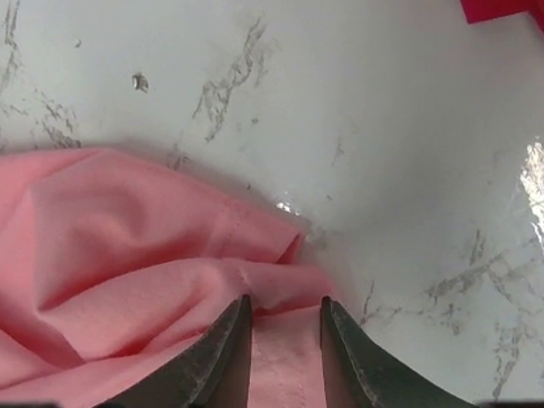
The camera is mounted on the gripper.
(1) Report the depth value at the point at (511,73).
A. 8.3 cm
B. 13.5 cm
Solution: B.
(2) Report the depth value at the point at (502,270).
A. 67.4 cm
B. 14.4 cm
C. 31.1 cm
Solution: B.
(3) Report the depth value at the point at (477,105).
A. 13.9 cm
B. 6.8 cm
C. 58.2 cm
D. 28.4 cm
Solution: A.
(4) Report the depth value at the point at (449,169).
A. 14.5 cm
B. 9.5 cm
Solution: A.
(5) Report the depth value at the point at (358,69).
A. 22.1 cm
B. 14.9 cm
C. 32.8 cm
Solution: B.
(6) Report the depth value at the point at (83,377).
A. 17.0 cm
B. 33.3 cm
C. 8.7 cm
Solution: A.
